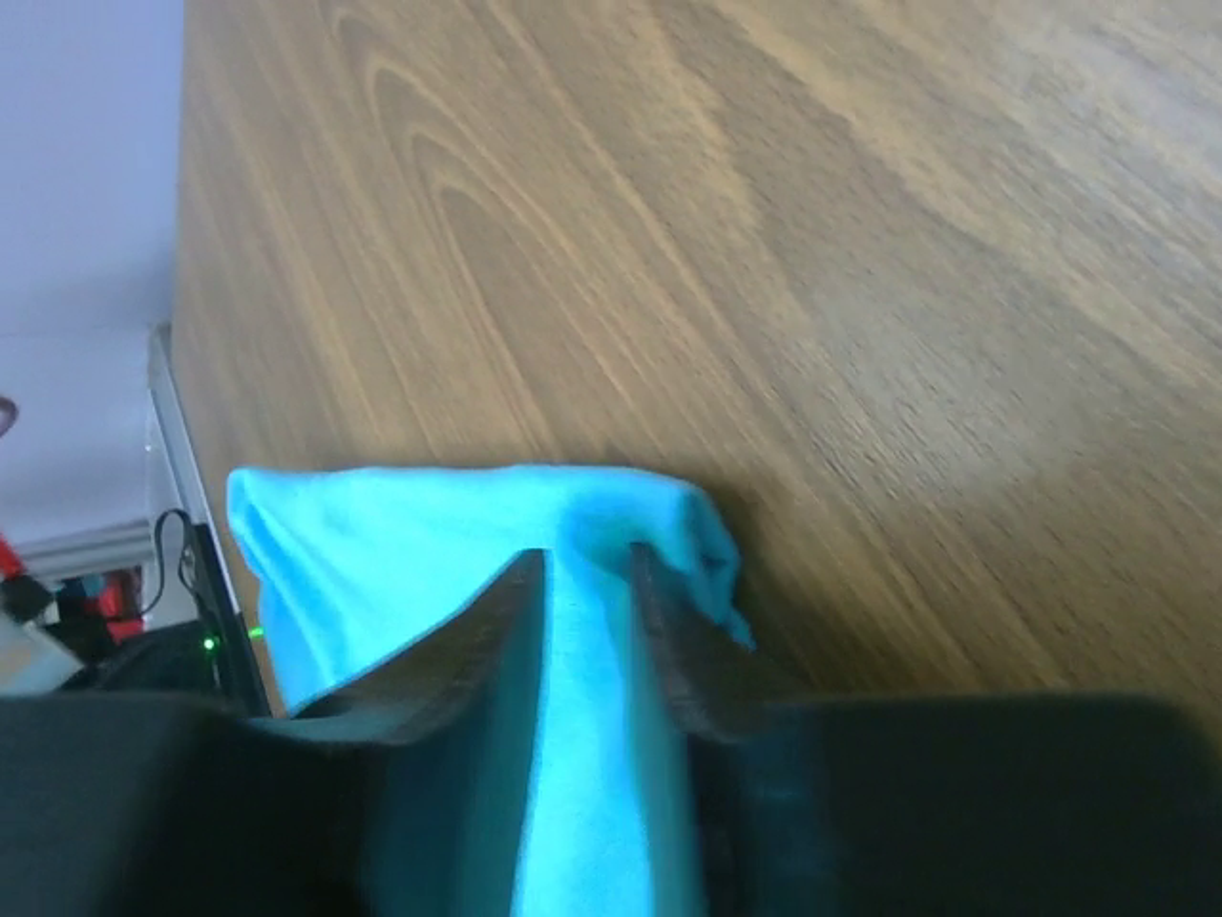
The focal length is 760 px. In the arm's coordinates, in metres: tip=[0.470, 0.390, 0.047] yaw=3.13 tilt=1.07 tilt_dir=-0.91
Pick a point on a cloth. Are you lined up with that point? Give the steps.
Cloth: at (367, 554)
Spot straight below the gripper: (610, 556)
Offset right in the picture ~ -0.098 m
Offset up in the picture ~ -0.015 m
Picture right, in the arm's axes = (cos(yaw), sin(yaw)) = (cos(3.13), sin(3.13)) = (-1.000, 0.012)
Picture up, in the arm's axes = (-sin(yaw), cos(yaw)) = (-0.012, -1.000)
Move = offset right * picture right + offset up * picture up = -0.098 * (-1.000, 0.012) + (-0.015) * (-0.012, -1.000) = (0.098, 0.014) m
Goal = tip + move = (0.470, 0.390) + (0.098, 0.014) = (0.568, 0.404) m
Length of the move = sqrt(0.098**2 + 0.014**2) = 0.099 m
Lined up (within 0.02 m)? 0.099 >= 0.02, so no
